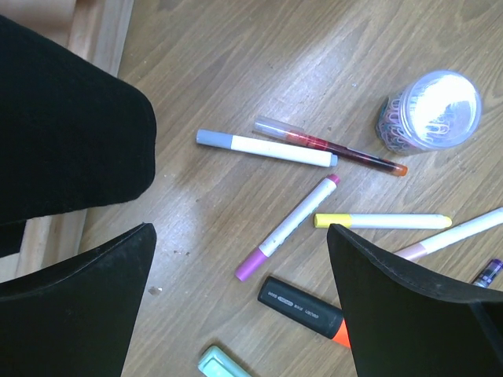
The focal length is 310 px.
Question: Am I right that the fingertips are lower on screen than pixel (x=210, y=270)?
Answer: no

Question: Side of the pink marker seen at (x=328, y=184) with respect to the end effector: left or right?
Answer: right

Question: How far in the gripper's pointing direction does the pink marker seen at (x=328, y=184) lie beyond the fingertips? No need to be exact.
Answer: 0.09 meters

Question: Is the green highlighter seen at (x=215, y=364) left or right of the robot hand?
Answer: left

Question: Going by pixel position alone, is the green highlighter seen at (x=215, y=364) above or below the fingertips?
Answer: below

